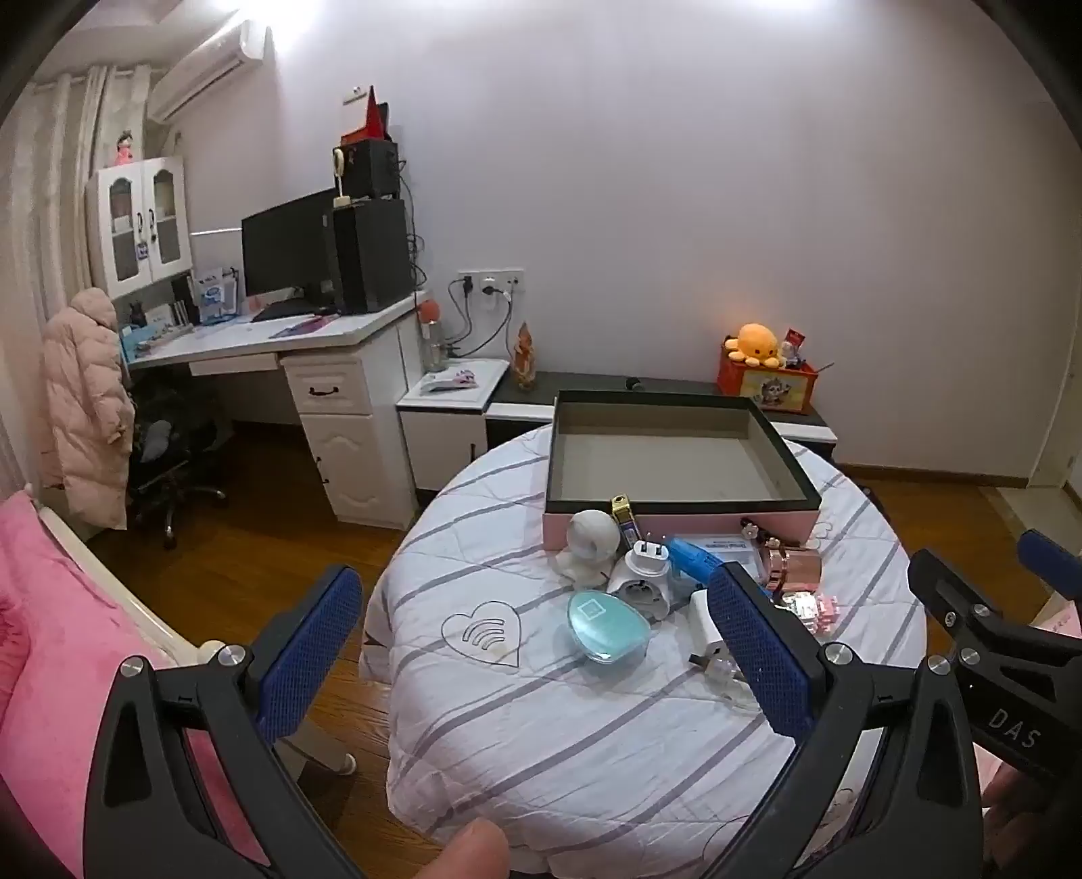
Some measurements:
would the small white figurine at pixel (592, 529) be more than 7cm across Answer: no
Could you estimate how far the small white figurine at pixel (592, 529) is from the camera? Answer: 331mm
